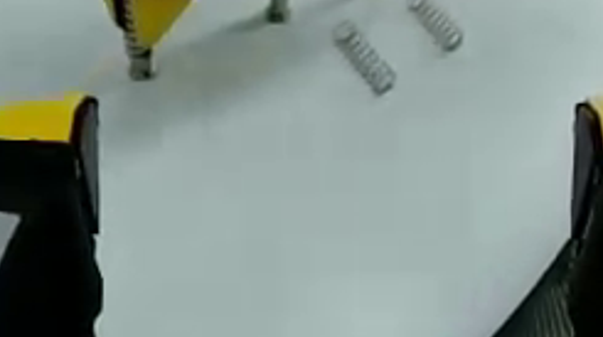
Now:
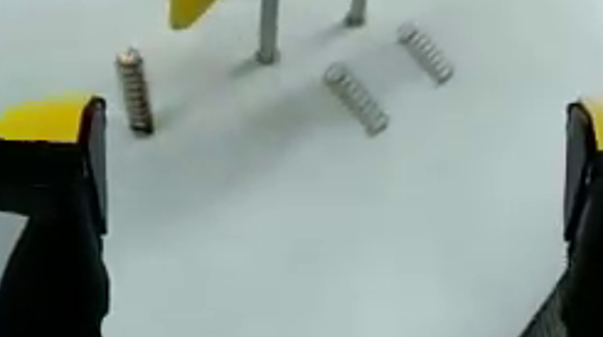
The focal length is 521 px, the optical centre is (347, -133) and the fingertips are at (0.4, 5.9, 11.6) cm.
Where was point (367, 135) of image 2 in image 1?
[374, 95]
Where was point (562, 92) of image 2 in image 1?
[570, 66]
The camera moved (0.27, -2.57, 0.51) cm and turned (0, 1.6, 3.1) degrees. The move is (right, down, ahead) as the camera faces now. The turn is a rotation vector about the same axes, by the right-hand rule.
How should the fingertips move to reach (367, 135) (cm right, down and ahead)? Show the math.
Same point in image 1: (374, 95)
Lens distortion: too large to triangulate
Depth by eye: about 26.8 cm
Right of the camera: about 1.1 cm
Down from the camera: about 15.3 cm
Offset = (right, down, depth) - fingertips = (1.1, 15.3, 26.8) - (0.4, 5.9, 11.6) = (0.7, 9.4, 15.2) cm
If I closed now, would that point be between the fingertips? no
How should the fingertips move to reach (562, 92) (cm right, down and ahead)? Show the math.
Same point in image 1: (570, 66)
Lens distortion: too large to triangulate
Depth by eye: about 30.6 cm
Right of the camera: about 14.4 cm
Down from the camera: about 15.2 cm
Offset = (right, down, depth) - fingertips = (14.4, 15.2, 30.6) - (0.4, 5.9, 11.6) = (14.0, 9.3, 19.0) cm
If I closed now, would that point be between the fingertips? no
